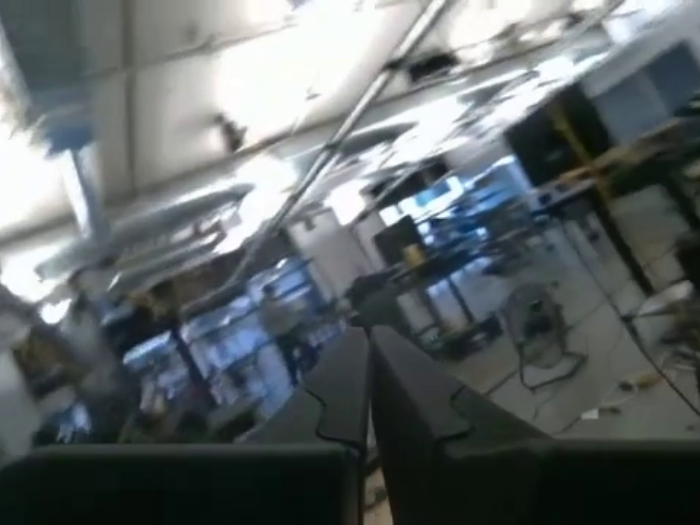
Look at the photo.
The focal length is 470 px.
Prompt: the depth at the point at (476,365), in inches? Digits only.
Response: 163.9

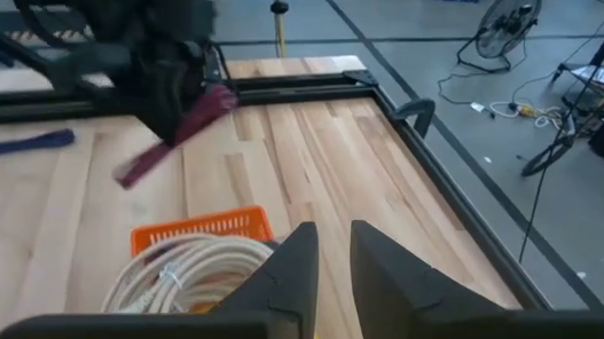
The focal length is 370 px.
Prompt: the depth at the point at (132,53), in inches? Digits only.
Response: 11.8

